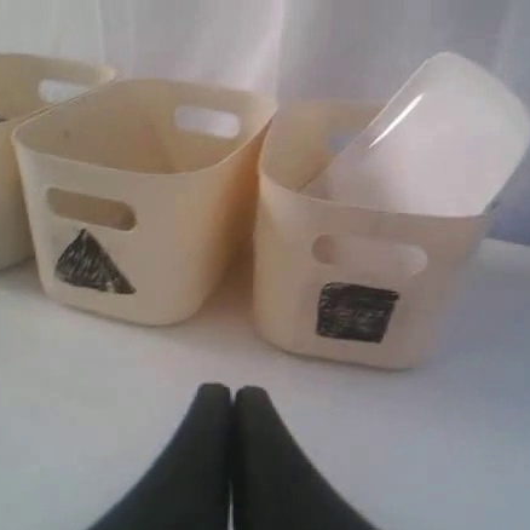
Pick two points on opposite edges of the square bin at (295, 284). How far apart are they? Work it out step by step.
Real size ≈ 15.4 cm
Edge pixels: (258, 216), (473, 253)
Size in pixels = sqrt((473 - 258)^2 + (253 - 216)^2) = 218 px
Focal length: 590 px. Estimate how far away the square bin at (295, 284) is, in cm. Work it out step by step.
Depth = focal length * real size / size in pixels = 590 * 15.4 / 218 = 41.7 cm
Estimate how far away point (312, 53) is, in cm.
67.3
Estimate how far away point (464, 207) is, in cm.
43.8
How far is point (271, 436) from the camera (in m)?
0.084
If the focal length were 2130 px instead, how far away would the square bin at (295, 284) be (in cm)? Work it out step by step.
Depth = focal length * real size / size in pixels = 2130 * 15.4 / 218 = 150.5 cm
